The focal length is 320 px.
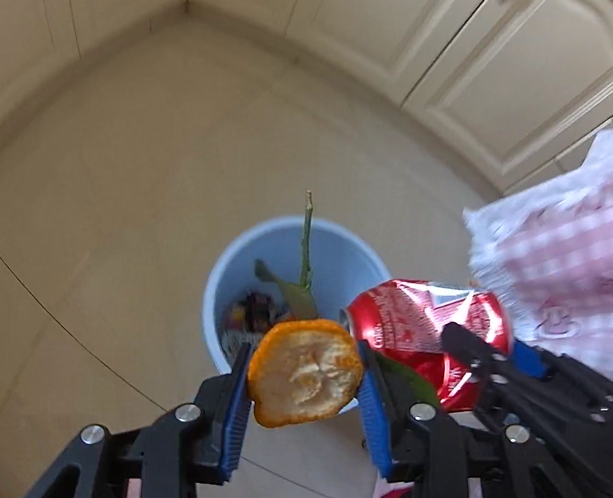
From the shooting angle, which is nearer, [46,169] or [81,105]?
[46,169]

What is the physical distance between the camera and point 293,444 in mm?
528

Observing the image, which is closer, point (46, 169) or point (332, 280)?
point (332, 280)

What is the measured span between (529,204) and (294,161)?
572mm

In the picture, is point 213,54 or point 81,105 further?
point 213,54

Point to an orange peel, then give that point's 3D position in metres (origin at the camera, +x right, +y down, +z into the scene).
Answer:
(304, 373), at (-0.001, 0.042, 0.104)

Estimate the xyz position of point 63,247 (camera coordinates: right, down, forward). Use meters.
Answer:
(-0.491, -0.011, 0.522)

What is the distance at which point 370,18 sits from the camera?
2.150ft

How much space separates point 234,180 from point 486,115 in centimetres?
65.6

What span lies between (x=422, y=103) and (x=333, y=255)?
59.6 cm

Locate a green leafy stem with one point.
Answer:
[307, 254]

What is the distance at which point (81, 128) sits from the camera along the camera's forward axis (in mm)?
620

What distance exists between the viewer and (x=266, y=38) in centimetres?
85.9

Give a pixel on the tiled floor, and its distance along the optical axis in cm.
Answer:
(89, 244), 54.3 cm

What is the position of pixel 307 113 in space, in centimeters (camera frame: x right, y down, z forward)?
(0.4, -36.9, 82.9)

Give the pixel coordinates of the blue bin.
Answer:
(215, 297)

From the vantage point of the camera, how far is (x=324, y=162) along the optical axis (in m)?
0.782

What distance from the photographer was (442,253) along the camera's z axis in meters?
0.800

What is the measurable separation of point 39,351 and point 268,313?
1.530 feet

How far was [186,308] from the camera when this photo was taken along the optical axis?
1.847 feet

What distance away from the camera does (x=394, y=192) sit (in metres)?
0.819
